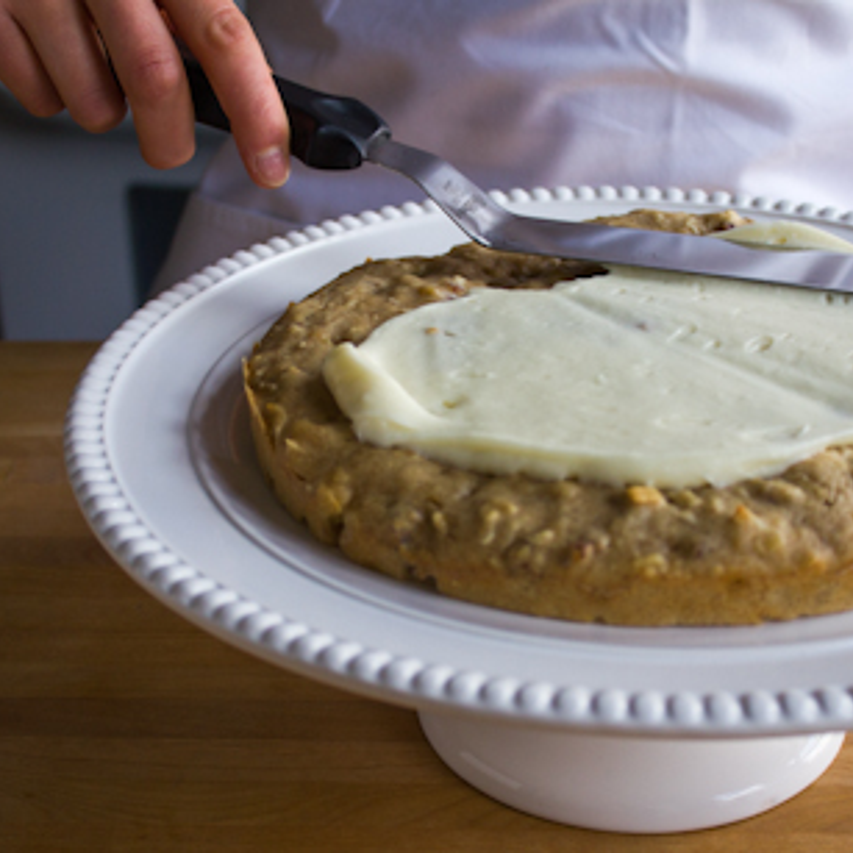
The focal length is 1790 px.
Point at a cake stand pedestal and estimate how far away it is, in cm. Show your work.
Location: (626, 773)
Opposite edges: (437, 751), (815, 779)
Apparent size = √((815 - 437)² + (779 - 751)²) = 379 px
Actual size ≈ 10.7 cm
Depth = focal length · actual size / apparent size = 1790 · 10.7 / 379 = 50.5 cm
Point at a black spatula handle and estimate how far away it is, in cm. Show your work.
Location: (307, 118)
Opposite edges: (190, 87), (387, 137)
Apparent size = √((387 - 190)² + (137 - 87)²) = 203 px
Actual size ≈ 6.3 cm
Depth = focal length · actual size / apparent size = 1790 · 6.3 / 203 = 55.6 cm
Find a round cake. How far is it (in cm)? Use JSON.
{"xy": [634, 523], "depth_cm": 45.7}
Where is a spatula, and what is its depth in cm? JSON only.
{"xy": [590, 243], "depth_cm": 56.7}
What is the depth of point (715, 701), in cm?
41.3
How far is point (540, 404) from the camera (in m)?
0.486
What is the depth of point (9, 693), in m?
0.559
